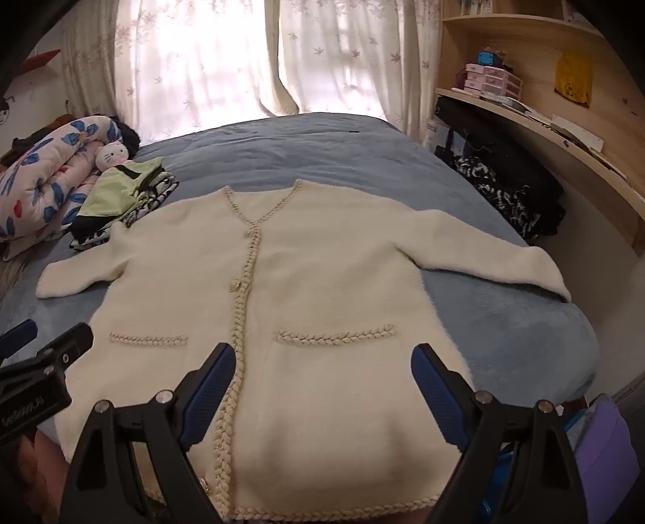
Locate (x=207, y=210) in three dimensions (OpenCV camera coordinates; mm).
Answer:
(-265, -154, 506)

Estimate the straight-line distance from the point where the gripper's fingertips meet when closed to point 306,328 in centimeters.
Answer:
17.3

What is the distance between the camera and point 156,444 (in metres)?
0.046

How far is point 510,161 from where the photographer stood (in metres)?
0.681

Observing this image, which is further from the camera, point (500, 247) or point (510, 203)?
point (510, 203)

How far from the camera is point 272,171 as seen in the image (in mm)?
647

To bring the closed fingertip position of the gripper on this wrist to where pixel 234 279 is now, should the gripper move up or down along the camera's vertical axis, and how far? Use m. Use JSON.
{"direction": "up", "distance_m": 0.033}

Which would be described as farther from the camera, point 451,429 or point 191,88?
point 191,88

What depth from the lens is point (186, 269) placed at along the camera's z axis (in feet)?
1.221

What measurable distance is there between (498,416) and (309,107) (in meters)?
1.524

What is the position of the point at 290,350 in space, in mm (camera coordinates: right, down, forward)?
(-38, 83, 274)

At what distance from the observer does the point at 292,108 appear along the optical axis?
1140mm

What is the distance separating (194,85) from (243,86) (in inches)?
11.48

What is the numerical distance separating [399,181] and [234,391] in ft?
1.993

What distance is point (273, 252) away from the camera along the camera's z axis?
40.0 cm

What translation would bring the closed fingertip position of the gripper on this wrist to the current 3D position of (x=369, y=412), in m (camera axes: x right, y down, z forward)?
(0.043, 0.094, 0.082)

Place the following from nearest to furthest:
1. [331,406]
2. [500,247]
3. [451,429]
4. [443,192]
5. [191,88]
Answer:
[451,429] → [331,406] → [500,247] → [443,192] → [191,88]

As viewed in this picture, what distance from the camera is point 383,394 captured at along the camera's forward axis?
0.743ft

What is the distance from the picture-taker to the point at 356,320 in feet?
1.006

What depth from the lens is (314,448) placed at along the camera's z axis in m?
0.184

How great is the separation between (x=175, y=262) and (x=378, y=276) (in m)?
0.346

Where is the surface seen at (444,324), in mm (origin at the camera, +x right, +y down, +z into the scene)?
(160, 61, 294)

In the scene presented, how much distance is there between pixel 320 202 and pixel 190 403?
1.612 feet

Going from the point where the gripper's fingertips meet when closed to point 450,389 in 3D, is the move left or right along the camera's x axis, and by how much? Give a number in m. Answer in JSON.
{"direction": "right", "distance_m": 0.045}

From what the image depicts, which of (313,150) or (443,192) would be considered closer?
(443,192)

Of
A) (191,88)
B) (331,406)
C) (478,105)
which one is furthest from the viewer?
(191,88)

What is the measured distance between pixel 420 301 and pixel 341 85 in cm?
138.4
